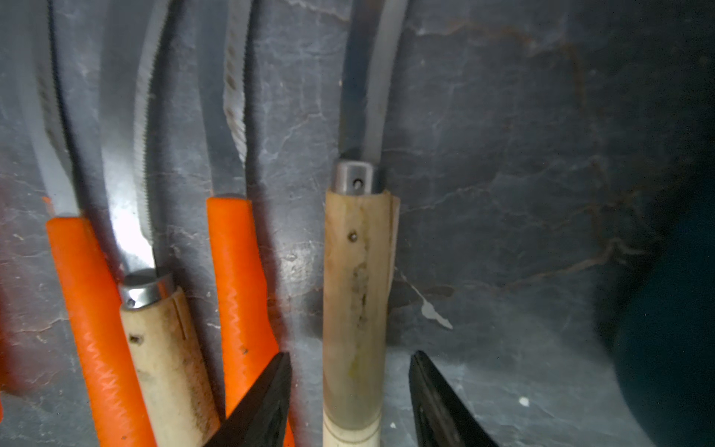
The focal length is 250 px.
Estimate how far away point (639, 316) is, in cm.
7.5
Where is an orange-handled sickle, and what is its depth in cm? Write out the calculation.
Position in the image: (249, 345)
Edge pixels: (218, 306), (267, 301)
Apparent size = √((267 - 218)² + (306 - 301)²) = 49 px
Real size ≈ 1.8 cm
Depth = focal length · real size / apparent size = 250 · 1.8 / 49 = 9.2 cm
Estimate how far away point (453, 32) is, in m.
0.073
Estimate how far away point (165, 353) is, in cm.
9.6
